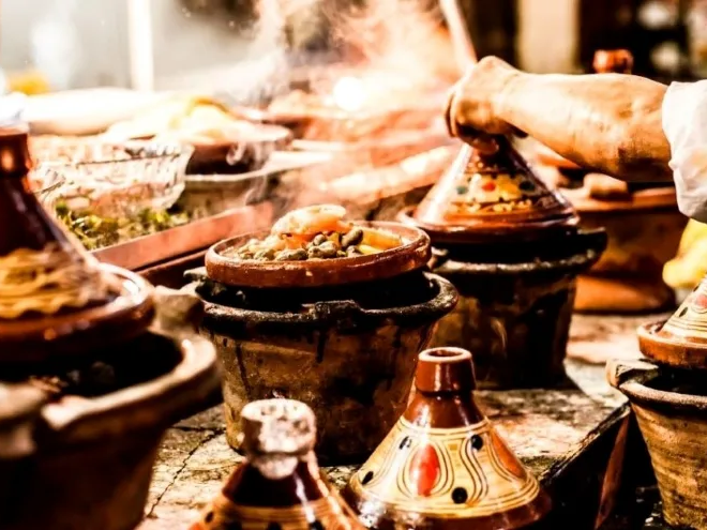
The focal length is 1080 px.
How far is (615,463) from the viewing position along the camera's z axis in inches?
122

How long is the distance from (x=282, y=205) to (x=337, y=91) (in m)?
1.52

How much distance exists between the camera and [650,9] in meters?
10.4

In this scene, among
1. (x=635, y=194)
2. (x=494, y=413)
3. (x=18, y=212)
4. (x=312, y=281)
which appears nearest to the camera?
(x=18, y=212)

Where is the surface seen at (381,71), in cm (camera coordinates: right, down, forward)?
(16, -109, 602)

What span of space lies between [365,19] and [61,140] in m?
3.18

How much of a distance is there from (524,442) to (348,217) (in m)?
1.30

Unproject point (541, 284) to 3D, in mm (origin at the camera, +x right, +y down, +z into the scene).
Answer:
(563, 58, 3215)

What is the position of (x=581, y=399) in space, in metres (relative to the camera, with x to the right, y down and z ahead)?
(0.68, 0.40, 3.20)

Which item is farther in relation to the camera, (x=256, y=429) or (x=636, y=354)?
(x=636, y=354)

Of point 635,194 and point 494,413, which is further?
point 635,194

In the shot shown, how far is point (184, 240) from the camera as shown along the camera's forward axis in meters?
3.20

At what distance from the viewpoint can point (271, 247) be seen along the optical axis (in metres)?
2.56

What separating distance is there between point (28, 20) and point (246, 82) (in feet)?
9.35

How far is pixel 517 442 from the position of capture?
2803 millimetres

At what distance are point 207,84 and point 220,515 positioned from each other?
21.9 ft

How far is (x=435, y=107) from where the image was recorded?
5.06 meters

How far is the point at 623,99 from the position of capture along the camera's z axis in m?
2.34

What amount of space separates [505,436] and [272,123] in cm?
225

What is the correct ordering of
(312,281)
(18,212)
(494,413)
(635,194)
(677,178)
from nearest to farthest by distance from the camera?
(18,212), (677,178), (312,281), (494,413), (635,194)

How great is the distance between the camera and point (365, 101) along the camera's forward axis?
4933mm

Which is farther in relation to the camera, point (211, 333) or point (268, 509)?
point (211, 333)

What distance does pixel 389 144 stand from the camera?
451cm
